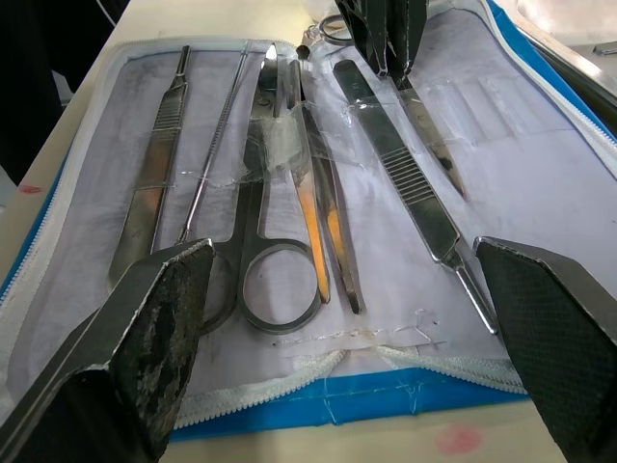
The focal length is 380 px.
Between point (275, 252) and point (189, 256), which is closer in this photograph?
point (189, 256)

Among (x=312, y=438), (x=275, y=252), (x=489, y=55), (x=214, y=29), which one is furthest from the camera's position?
(x=214, y=29)

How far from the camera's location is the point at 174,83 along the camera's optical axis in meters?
0.16

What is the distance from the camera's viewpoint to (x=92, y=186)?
11.7cm

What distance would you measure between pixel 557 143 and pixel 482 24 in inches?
3.19

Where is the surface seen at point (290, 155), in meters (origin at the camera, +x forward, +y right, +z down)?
(0.125, -0.005, -0.024)

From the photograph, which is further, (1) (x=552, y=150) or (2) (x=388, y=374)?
(1) (x=552, y=150)

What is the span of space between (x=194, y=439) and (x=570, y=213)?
0.367 feet

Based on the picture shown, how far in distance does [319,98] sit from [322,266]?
76mm

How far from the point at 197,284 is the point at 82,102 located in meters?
0.12

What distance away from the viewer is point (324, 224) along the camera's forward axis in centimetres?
10.9

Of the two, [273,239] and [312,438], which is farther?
[273,239]

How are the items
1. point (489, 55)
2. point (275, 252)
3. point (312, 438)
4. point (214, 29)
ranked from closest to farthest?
point (312, 438)
point (275, 252)
point (489, 55)
point (214, 29)

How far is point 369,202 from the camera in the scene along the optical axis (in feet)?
0.37

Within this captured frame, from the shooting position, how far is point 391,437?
78mm

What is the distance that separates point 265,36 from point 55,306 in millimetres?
160

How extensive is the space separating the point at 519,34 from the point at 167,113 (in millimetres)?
152

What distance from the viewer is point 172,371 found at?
70 millimetres

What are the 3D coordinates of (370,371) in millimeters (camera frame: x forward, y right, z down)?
(85, 15, 33)

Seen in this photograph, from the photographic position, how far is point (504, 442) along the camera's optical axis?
0.07 metres

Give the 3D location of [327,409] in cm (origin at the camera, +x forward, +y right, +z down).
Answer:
(8.1, 0.5, 3.9)

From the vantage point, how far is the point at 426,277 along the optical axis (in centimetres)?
9.8

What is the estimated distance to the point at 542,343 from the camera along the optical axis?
0.07 metres
